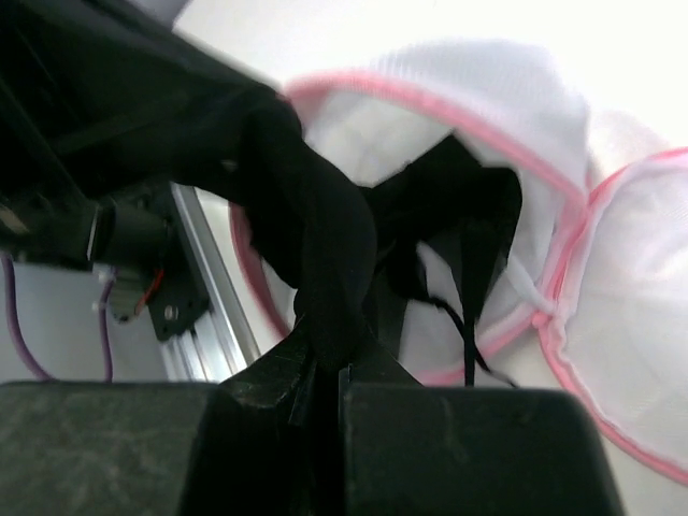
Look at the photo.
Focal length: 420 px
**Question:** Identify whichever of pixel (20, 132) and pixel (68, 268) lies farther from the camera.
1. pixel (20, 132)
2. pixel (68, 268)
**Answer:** 2

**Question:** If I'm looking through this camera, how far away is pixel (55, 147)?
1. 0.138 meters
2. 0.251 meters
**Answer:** 1

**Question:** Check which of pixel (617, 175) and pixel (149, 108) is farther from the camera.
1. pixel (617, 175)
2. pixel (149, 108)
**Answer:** 1

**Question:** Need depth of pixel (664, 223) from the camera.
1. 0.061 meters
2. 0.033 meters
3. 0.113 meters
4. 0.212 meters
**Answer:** 4

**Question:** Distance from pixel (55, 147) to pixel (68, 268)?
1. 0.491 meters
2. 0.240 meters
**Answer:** 2

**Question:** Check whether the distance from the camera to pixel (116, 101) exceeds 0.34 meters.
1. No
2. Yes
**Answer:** 1

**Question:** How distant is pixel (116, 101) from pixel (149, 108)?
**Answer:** 0.011 meters

